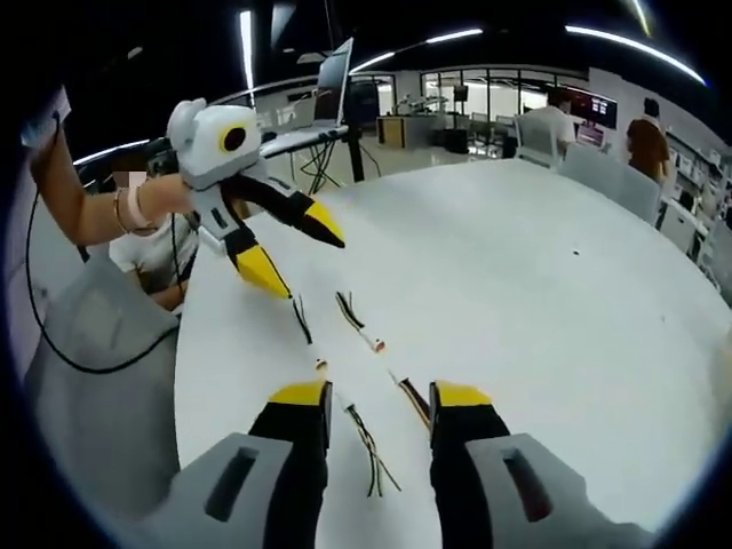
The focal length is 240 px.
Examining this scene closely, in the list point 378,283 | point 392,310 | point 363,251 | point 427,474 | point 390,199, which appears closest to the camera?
point 427,474

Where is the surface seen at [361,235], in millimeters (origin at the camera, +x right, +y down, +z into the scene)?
(-17, -65, 382)

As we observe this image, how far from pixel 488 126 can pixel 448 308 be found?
17.125 feet

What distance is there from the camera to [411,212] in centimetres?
43.3

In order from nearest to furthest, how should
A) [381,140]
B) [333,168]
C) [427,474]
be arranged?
[427,474]
[333,168]
[381,140]

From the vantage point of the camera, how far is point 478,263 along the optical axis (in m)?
0.301

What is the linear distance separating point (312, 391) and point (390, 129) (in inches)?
197.41

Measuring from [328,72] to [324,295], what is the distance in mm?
683

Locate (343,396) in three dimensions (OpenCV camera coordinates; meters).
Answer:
(-0.024, 0.102, 0.183)

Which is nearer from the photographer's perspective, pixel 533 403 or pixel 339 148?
pixel 533 403

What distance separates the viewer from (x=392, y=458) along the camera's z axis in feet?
0.453

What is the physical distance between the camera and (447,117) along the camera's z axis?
4.019m

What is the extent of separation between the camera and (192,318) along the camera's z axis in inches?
10.48

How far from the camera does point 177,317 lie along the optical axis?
0.274 metres

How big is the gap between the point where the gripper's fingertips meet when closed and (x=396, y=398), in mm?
68

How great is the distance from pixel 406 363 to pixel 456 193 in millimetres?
421

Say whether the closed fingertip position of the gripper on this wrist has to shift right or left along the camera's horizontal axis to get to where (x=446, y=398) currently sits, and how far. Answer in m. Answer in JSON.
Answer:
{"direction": "right", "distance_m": 0.021}

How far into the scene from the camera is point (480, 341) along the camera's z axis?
210 mm

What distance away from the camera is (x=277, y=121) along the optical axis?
14.469 feet

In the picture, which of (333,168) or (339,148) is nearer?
(333,168)

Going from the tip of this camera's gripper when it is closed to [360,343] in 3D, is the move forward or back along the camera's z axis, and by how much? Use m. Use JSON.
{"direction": "forward", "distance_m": 0.097}

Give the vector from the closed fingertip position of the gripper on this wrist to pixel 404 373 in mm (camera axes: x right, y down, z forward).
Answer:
(16, 30, 68)

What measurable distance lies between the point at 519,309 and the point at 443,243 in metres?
0.154

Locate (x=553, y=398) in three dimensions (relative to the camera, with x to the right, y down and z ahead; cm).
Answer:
(16.0, 10.9, 14.7)

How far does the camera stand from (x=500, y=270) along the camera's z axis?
28.6 cm

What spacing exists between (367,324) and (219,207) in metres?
0.181

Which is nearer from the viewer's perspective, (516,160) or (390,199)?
(390,199)
